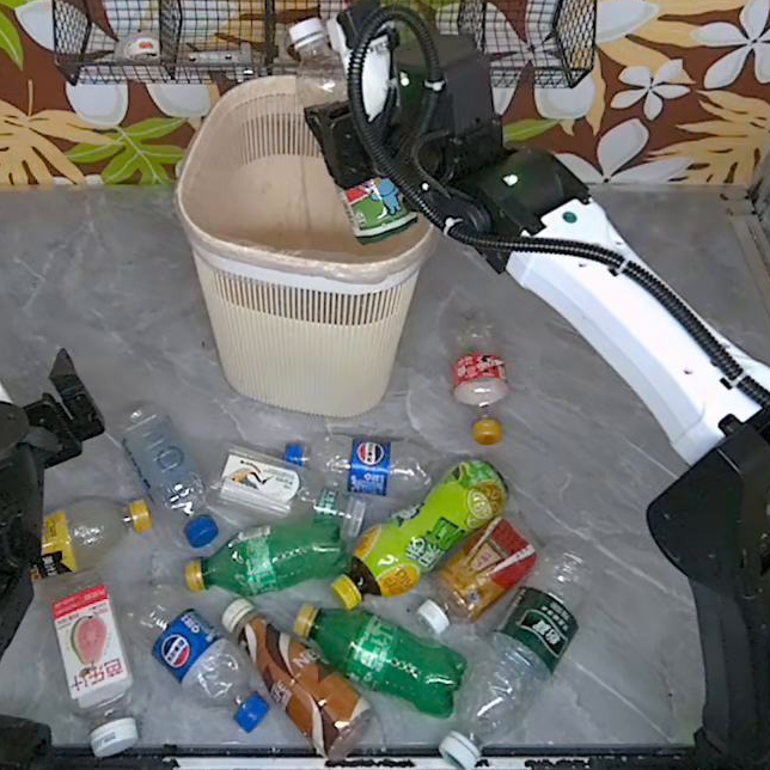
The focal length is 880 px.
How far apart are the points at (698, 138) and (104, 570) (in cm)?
93.6
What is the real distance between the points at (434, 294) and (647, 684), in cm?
48.6
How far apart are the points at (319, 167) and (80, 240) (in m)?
0.37
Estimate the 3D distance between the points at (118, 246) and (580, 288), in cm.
72.9
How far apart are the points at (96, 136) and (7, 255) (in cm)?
19.8
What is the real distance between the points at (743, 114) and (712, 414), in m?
0.78
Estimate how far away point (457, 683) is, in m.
0.79
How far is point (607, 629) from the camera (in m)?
0.86
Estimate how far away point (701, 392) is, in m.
0.53
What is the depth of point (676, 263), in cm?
115.8
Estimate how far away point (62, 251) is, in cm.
116.1
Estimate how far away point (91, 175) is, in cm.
125.4
